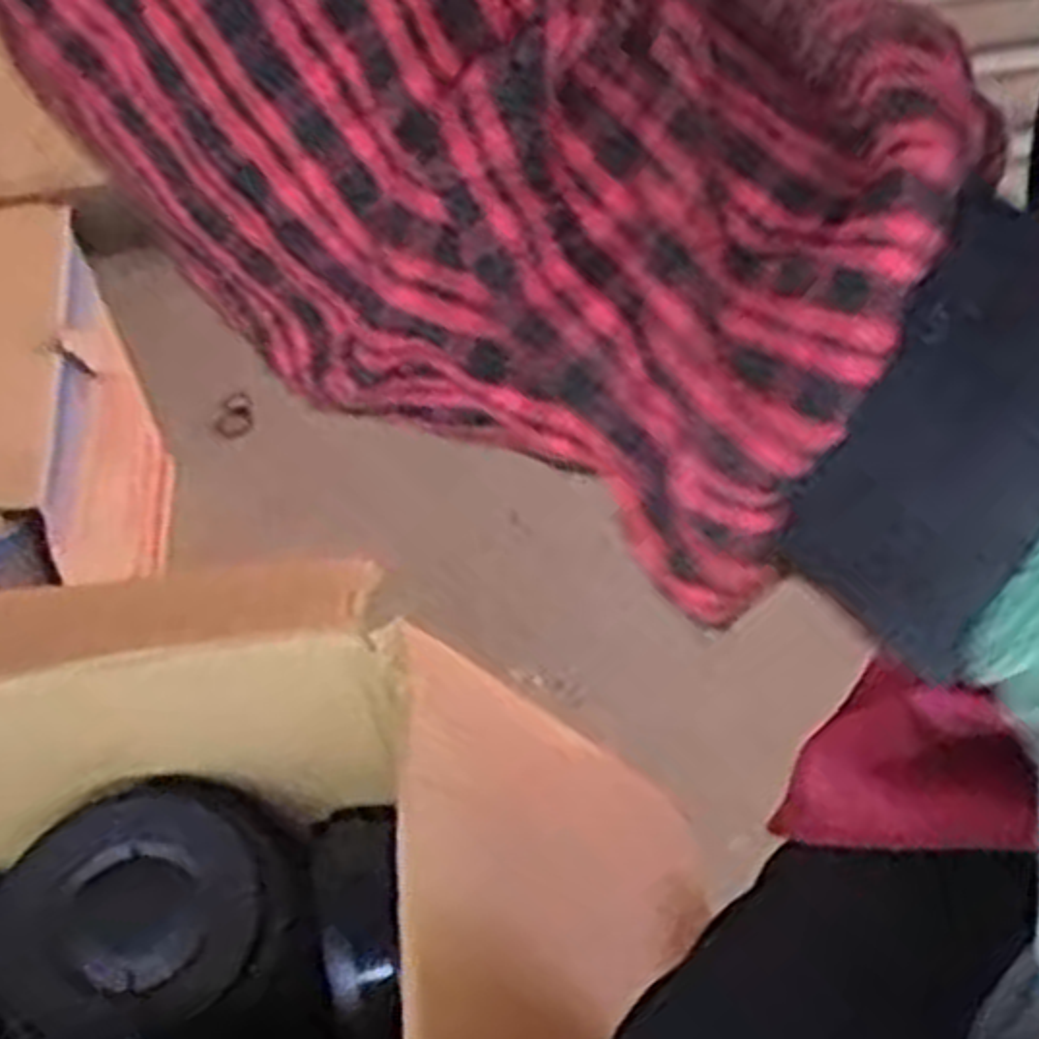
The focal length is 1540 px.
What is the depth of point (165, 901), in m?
0.637
